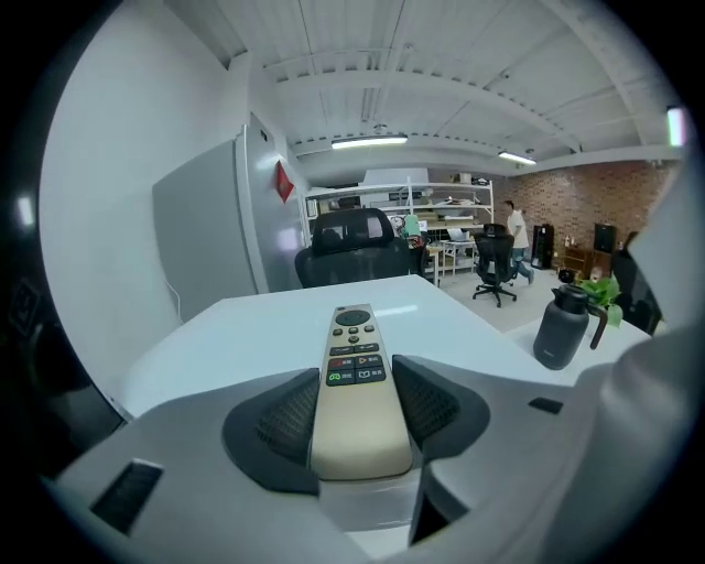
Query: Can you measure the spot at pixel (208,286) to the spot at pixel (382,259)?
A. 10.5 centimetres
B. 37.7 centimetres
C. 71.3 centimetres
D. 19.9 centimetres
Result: C.
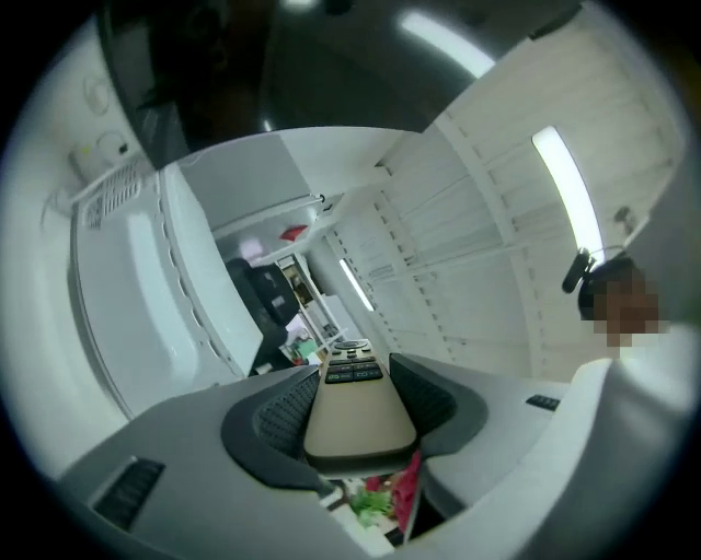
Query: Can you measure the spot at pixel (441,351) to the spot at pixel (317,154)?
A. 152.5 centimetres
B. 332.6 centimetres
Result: B.
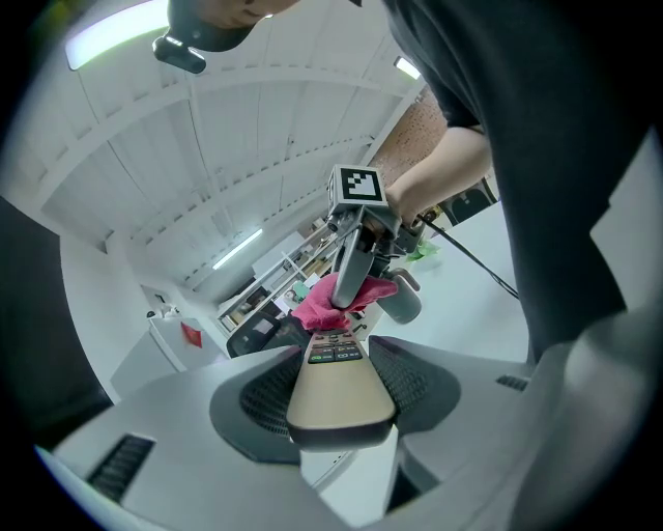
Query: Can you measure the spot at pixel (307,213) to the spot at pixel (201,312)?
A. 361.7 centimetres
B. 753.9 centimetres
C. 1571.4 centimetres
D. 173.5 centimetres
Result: A.
